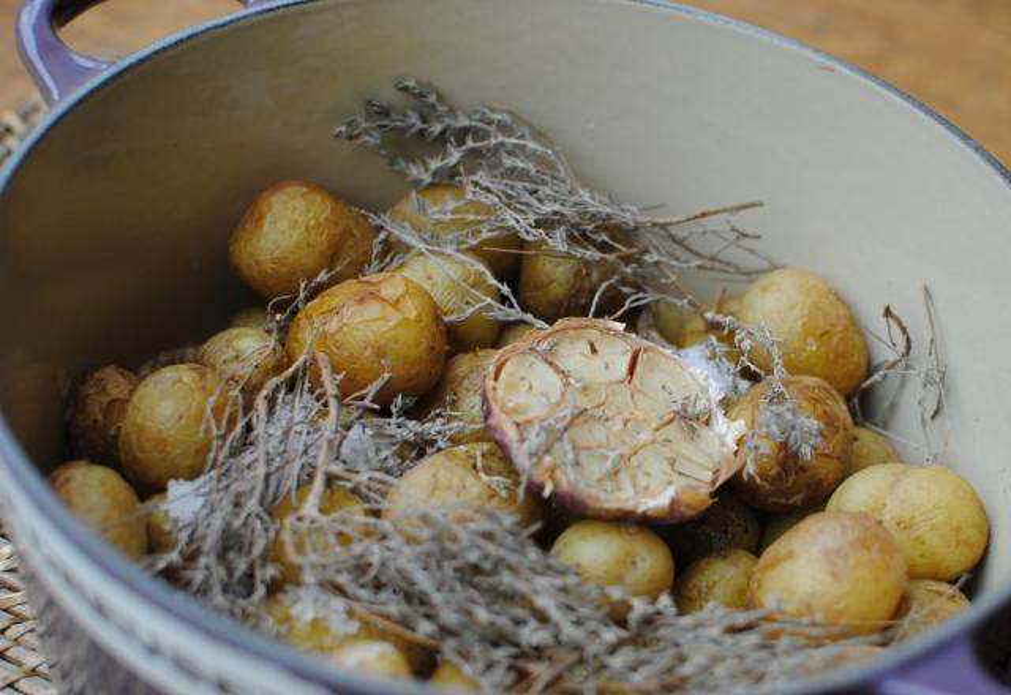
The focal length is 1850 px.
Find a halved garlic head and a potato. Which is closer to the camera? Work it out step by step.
Halved garlic head: pixel (607, 424), depth ≈ 41.0 cm
Potato: pixel (337, 629), depth ≈ 36.0 cm
Compare the depths: 36.0 < 41.0
Answer: potato
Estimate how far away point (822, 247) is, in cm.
47.2
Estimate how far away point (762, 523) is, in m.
0.430
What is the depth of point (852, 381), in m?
0.457
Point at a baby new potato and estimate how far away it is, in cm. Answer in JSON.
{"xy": [375, 335], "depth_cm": 41.7}
